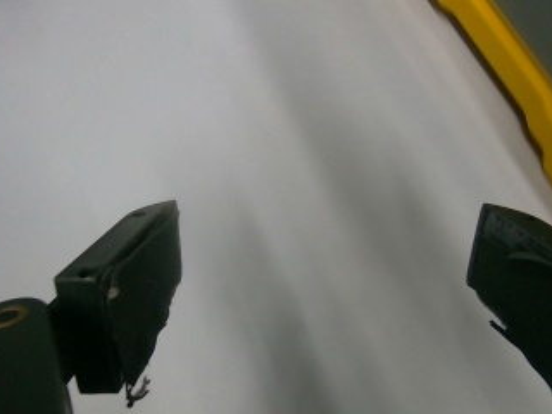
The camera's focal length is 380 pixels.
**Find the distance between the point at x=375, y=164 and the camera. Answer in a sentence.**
I'd say 20.2 cm.

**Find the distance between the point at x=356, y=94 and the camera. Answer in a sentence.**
I'd say 21.4 cm.

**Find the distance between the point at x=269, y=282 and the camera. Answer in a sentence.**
I'd say 17.9 cm.

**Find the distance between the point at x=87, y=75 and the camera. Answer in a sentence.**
I'd say 20.2 cm.

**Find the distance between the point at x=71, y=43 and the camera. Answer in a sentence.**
I'd say 20.6 cm.

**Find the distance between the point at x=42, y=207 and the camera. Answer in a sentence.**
I'd say 17.9 cm.

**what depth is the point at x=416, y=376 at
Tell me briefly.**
Roughly 17.3 cm.

